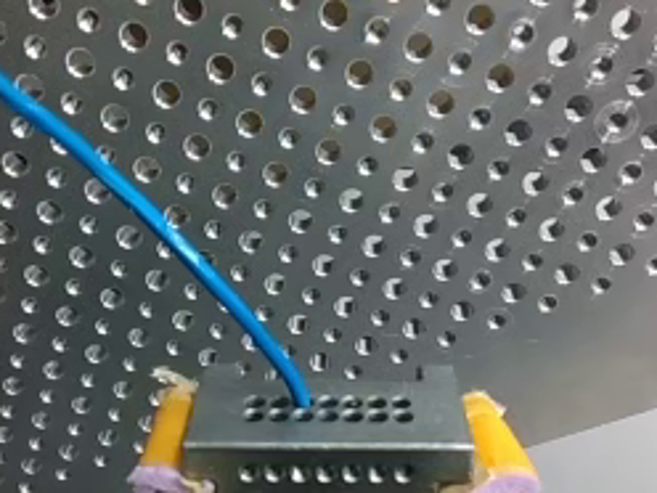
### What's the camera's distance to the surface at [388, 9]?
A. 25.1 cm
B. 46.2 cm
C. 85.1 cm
A

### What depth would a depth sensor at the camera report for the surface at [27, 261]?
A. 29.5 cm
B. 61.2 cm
A

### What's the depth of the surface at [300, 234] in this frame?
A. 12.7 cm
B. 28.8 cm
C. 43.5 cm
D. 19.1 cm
B

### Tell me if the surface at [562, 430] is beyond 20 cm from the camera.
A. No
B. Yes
B

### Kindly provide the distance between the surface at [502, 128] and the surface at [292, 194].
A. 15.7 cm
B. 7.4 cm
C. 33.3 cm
B

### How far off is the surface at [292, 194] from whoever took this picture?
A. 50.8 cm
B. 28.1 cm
B

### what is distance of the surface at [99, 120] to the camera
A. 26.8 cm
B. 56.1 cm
A

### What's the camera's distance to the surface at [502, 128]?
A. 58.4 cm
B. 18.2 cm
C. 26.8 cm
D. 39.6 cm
C

